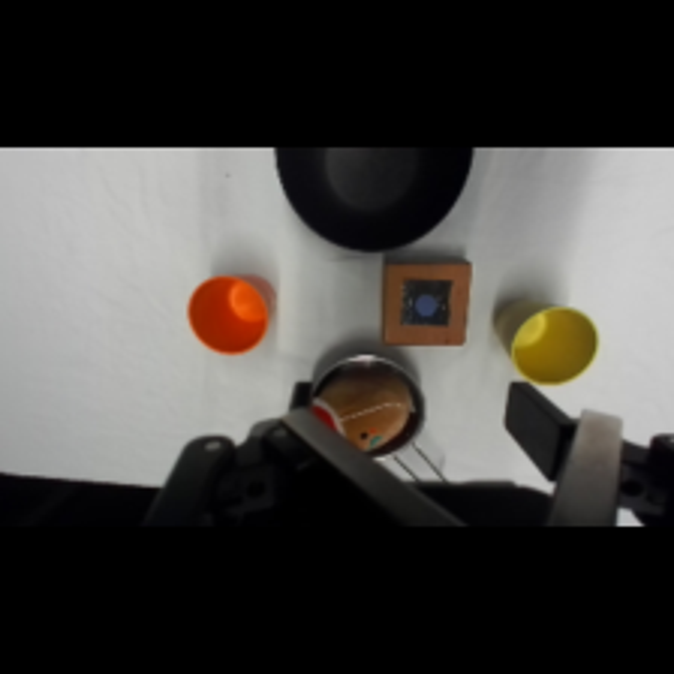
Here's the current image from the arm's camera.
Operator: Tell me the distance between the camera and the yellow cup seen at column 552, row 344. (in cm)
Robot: 40cm
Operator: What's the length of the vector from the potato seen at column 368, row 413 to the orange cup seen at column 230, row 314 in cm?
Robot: 20cm
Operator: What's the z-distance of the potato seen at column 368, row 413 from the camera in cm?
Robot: 38cm
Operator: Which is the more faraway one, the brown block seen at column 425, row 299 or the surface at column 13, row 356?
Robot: the surface at column 13, row 356
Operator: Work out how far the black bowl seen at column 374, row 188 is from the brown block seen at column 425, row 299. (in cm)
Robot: 13cm
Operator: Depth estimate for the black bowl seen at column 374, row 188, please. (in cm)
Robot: 38cm
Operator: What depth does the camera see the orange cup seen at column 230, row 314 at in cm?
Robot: 43cm
